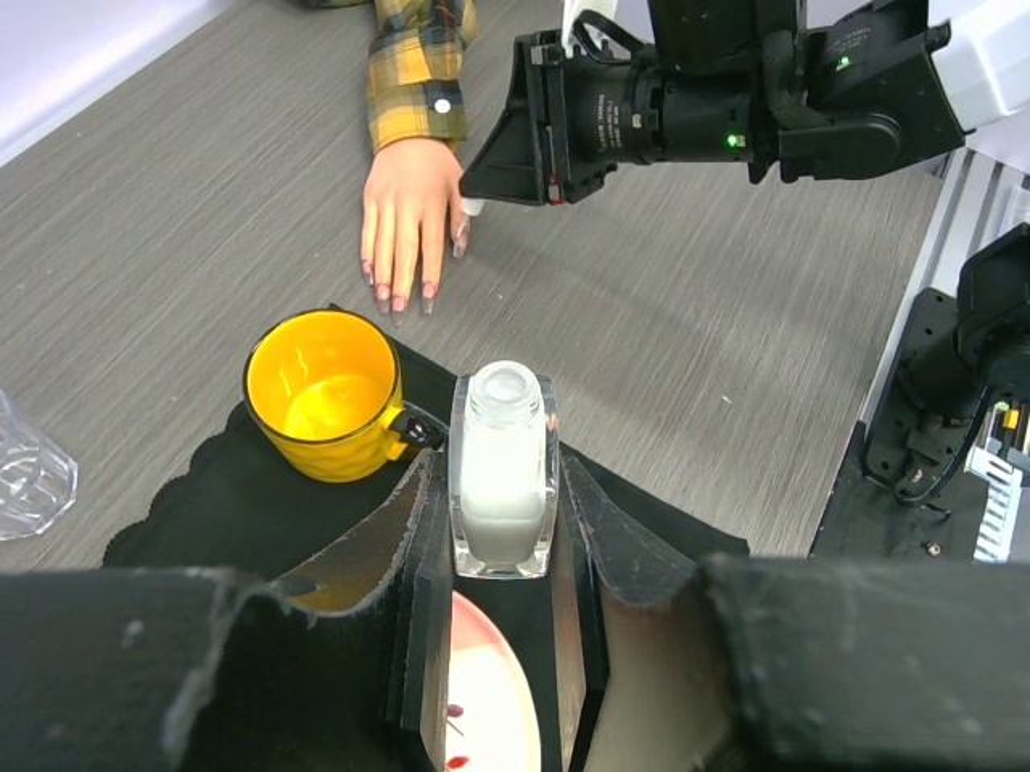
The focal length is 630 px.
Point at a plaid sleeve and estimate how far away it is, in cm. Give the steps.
Pixel: (424, 36)
Opposite edges: (369, 75), (457, 75)
Span in the image = 457 - 369 = 88 px
True span ≈ 7.8 cm
Depth = focal length × true span / span in the image = 630 × 7.8 / 88 = 55.8 cm
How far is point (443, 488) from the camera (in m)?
0.121
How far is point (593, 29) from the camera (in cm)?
36.5
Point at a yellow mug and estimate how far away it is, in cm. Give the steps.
Pixel: (324, 370)
Opposite edges: (289, 319), (372, 474)
Span in the image = √((372 - 289)² + (474 - 319)²) = 176 px
True span ≈ 11.1 cm
Depth = focal length × true span / span in the image = 630 × 11.1 / 176 = 39.7 cm
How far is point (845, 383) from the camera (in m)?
0.500
